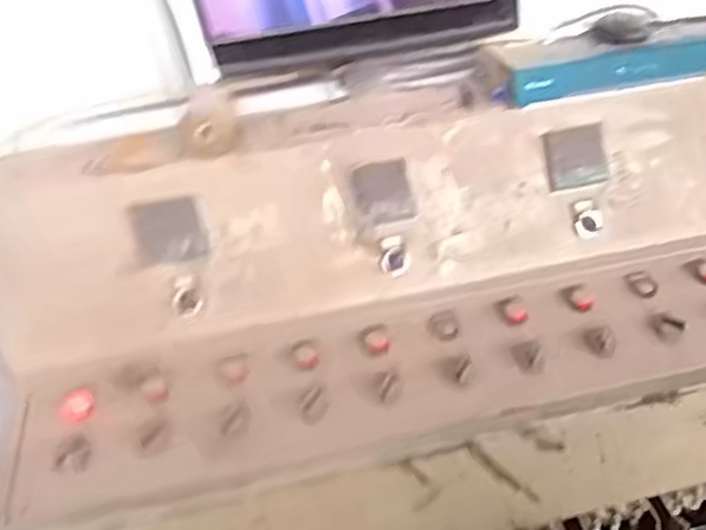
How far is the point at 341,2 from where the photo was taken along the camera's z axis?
0.973 metres

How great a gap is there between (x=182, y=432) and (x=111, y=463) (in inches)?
2.95

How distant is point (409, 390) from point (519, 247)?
0.876 ft

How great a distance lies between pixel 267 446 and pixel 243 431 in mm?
39

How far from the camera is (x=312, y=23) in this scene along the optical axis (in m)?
0.982

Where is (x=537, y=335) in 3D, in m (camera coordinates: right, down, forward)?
(0.214, 0.081, 0.850)

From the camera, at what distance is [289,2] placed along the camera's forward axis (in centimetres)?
96.4

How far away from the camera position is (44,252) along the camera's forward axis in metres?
0.967

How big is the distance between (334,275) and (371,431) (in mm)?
232

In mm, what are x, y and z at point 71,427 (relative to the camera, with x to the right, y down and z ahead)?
(-300, 182, 866)

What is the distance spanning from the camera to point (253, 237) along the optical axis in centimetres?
96.1

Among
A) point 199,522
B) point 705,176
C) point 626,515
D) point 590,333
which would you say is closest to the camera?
point 199,522

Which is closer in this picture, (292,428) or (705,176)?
(292,428)

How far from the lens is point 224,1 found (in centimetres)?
94.7

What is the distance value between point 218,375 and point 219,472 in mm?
136

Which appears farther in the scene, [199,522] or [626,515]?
[626,515]

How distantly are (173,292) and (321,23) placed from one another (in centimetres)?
36.7

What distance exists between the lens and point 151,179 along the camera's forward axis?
99.1 cm

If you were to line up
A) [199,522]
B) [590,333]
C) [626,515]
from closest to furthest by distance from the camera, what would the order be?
[199,522] < [590,333] < [626,515]

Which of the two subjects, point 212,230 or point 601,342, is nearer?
point 601,342

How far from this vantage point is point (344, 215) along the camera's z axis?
3.134 ft

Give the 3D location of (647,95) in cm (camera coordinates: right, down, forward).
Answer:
(36.4, -20.9, 92.8)

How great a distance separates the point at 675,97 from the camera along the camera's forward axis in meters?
0.917
